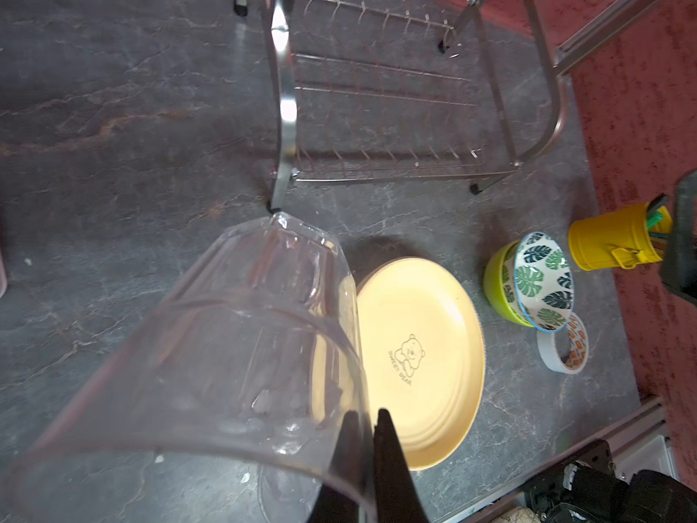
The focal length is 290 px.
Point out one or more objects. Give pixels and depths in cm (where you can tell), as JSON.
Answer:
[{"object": "clear tumbler", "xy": [241, 344]}, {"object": "green-leaf bowl", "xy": [539, 280], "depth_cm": 41.4}, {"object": "lime-green bowl", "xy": [499, 290], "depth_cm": 37.2}, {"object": "yellow bucket", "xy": [607, 244], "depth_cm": 46.7}, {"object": "tape roll", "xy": [562, 347], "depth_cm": 47.6}, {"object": "tan-yellow plate", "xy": [422, 358], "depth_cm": 33.9}]

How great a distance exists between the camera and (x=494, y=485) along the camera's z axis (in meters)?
0.385

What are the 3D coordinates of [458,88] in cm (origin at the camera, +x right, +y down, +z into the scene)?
(18.6, -27.0, 47.9)

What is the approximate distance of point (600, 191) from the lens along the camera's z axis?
2.070 ft

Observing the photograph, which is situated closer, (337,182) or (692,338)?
(337,182)

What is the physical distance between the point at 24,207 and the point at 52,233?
28 mm

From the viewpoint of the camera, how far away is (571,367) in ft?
1.486

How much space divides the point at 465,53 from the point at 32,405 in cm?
68.1

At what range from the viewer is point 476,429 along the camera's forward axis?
38.9 cm

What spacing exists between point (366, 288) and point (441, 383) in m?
0.155

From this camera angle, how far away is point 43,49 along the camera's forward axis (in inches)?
11.13

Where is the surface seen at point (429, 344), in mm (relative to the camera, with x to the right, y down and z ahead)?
(98, 93, 347)

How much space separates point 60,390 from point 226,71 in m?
0.324

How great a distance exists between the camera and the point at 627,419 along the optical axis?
51.1 centimetres

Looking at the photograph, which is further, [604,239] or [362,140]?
[604,239]

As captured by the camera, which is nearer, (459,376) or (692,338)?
(459,376)

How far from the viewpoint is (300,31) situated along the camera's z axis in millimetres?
384

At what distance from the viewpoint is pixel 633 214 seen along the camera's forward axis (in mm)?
440
